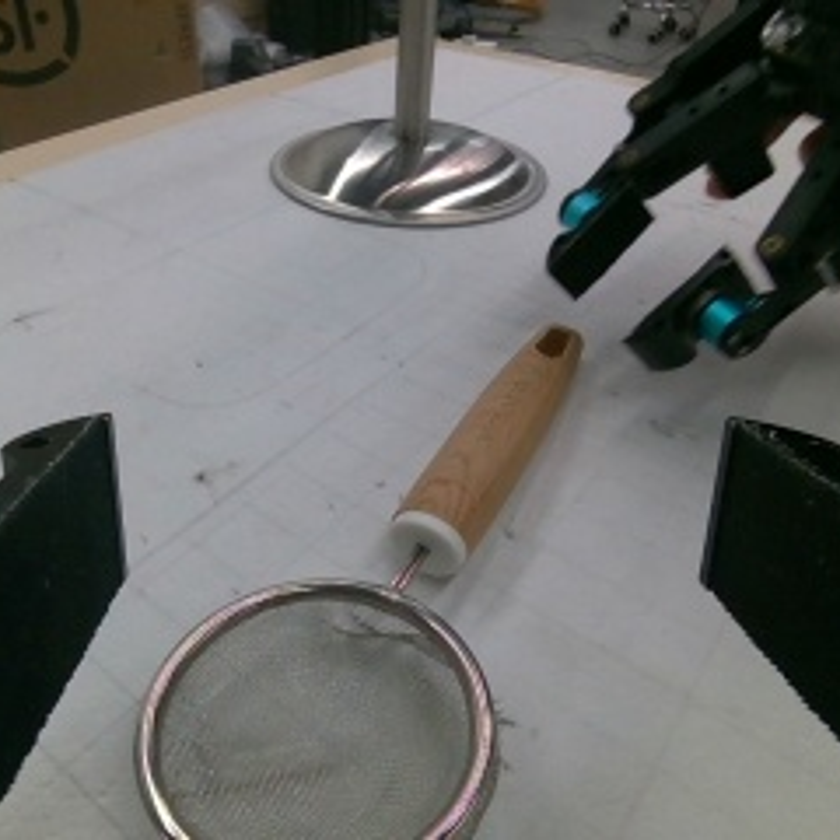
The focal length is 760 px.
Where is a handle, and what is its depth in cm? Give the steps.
Position in the image: (467, 481)
Endpoints: (459, 423), (523, 466)
Apparent size = sqrt((523 - 459)**2 + (466 - 423)**2) = 77 px
True size ~ 2.1 cm
Distance = focal length * true size / apparent size = 760 * 2.1 / 77 = 20.7 cm
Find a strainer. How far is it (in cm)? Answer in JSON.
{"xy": [316, 726], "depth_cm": 16.4}
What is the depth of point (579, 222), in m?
0.266
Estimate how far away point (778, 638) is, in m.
0.083
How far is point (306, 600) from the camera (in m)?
0.180
